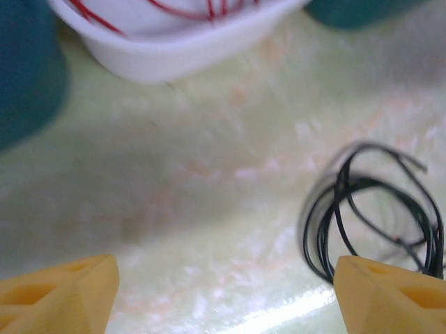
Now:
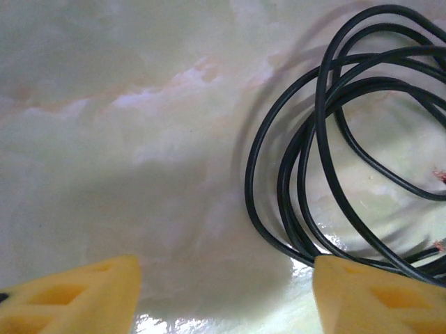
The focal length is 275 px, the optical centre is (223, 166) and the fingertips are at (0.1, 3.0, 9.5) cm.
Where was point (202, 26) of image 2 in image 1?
[280, 137]
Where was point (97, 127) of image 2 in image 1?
[225, 186]
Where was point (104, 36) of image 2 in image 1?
[233, 140]
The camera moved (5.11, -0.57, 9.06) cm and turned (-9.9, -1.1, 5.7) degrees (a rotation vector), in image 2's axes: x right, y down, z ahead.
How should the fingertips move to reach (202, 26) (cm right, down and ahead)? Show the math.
Same point in image 1: (280, 137)
Lens distortion: small
Without the rotation = (280, 137) rotated by (9.9, 1.1, -5.7) degrees = (282, 81)
Shift in x = 282 - 202 = 80 px
Pixels from centre = 282 - 223 = 59 px
Depth = (focal length * move right - pixels from centre * move ahead) / shift = (275 * 5.11 - 59 * 9.06) / 80 = (1405.25 - 534.54) / 80 = 870.71 / 80 = 10.9 cm
Right of the camera = (x - centre x) * depth / focal length = (202 - 223) * 10.9 / 275 = -0.8 cm
Down from the camera = (y - centre y) * depth / focal length = (26 - 166) * 10.9 / 275 = -5.5 cm
From the fingertips = (right, down, depth) - fingertips = (-0.8, -5.5, 10.9) - (0.1, 3.0, 9.5) = (-0.9, -8.5, 1.4) cm
Would closing now pinch that exact spot? no
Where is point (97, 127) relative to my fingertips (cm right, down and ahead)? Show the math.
Same point in image 1: (225, 186)
Lens distortion: small
Without the rotation = (225, 186) rotated by (9.9, 1.1, -5.7) degrees = (230, 138)
Shift in x = 230 - 97 = 133 px
Pixels from centre = 230 - 223 = 7 px
Depth = (focal length * move right - pixels from centre * move ahead) / shift = (275 * 5.11 - 7 * 9.06) / 133 = (1405.25 - 63.42) / 133 = 1341.83 / 133 = 10.1 cm
Right of the camera = (x - centre x) * depth / focal length = (97 - 223) * 10.1 / 275 = -4.6 cm
Down from the camera = (y - centre y) * depth / focal length = (127 - 166) * 10.1 / 275 = -1.4 cm
From the fingertips = (right, down, depth) - fingertips = (-4.6, -1.4, 10.1) - (0.1, 3.0, 9.5) = (-4.7, -4.4, 0.6) cm
Would closing now pinch that exact spot? no
